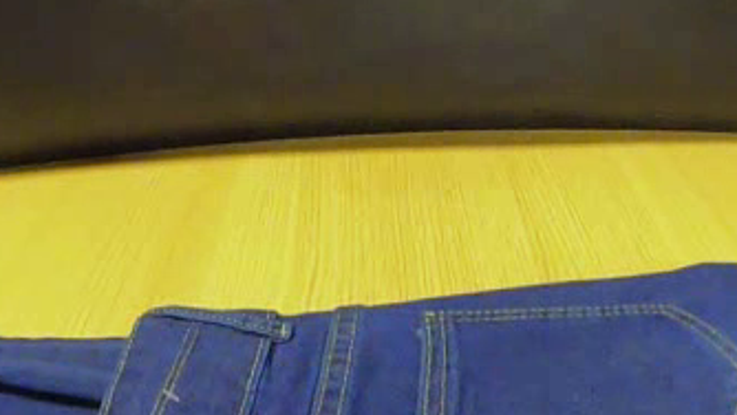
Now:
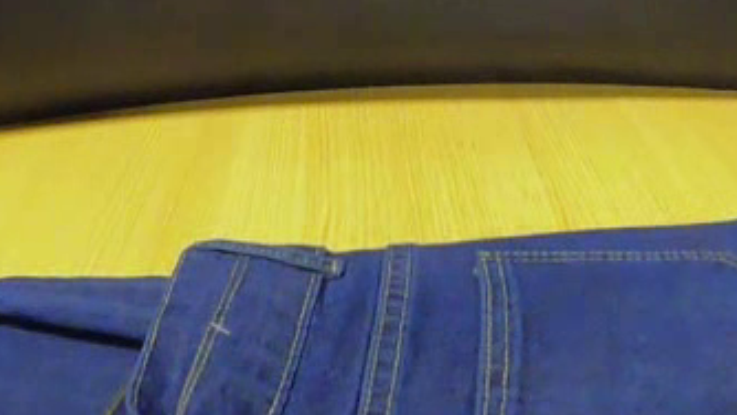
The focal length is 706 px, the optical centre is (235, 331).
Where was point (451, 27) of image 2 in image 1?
[440, 74]
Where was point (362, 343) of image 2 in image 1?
[305, 408]
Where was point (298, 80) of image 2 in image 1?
[292, 126]
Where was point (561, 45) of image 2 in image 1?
[551, 90]
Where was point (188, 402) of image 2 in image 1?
out of view
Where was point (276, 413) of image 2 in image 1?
out of view
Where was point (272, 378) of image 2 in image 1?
out of view
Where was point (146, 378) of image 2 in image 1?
out of view
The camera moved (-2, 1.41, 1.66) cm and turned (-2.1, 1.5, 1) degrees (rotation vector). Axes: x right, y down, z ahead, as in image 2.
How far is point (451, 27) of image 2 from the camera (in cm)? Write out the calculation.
In image 1: (440, 74)
Lens distortion: too large to triangulate
Depth by eye ≈ 42.2 cm
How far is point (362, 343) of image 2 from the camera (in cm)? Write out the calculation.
In image 1: (305, 408)
Lens distortion: too large to triangulate
Depth by eye ≈ 24.1 cm
